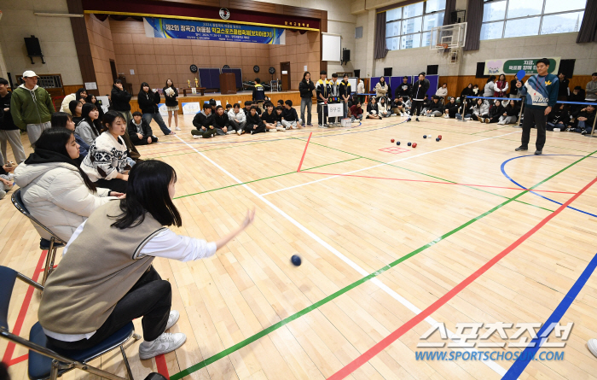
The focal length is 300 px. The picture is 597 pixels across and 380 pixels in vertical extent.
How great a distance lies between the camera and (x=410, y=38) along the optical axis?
16922 mm

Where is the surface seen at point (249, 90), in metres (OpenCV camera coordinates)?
(-3.17, -6.40, 19.56)

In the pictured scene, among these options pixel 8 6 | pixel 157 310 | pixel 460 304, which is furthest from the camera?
pixel 8 6

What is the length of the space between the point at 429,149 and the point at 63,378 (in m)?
7.13

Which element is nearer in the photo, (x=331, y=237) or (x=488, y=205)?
(x=331, y=237)

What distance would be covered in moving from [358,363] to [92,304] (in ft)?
4.89

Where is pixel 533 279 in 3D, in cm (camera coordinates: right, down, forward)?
(197, 75, 253)

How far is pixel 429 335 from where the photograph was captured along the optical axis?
2025 mm

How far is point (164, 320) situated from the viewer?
1.79 m

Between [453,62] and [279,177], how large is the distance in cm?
1413

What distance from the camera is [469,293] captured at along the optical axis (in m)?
2.39

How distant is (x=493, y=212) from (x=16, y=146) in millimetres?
8067

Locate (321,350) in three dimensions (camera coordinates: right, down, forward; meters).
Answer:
(0.15, 1.03, 1.95)

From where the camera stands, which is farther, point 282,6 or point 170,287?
point 282,6

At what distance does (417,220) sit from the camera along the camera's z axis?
11.7 ft

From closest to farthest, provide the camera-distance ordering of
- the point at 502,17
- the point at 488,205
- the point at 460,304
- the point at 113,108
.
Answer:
the point at 460,304 < the point at 488,205 < the point at 113,108 < the point at 502,17

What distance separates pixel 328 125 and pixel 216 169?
5.55 metres

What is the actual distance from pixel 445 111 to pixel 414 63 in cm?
546

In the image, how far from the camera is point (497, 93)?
11797 mm

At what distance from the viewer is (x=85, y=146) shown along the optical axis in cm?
473

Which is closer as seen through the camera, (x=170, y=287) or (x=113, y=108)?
(x=170, y=287)

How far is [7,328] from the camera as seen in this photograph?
48.2 inches

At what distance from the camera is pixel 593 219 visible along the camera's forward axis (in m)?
3.54
